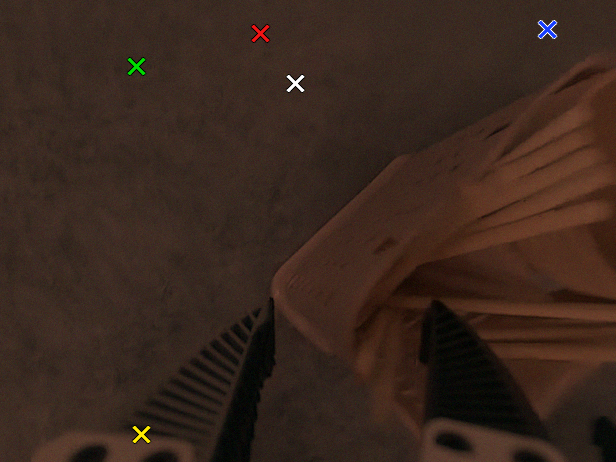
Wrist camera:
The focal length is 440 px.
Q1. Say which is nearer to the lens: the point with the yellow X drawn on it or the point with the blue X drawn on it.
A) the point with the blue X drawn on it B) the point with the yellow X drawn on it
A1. B

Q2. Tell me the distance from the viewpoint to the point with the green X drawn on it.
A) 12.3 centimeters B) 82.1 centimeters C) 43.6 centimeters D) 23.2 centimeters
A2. D

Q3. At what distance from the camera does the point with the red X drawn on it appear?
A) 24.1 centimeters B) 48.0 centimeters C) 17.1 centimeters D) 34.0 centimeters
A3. A

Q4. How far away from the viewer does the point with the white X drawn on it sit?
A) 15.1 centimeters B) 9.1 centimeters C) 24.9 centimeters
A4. C

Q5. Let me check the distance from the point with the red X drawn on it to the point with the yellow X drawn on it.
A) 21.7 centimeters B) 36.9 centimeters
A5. A

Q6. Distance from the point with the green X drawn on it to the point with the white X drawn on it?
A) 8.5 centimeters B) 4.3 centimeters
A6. A

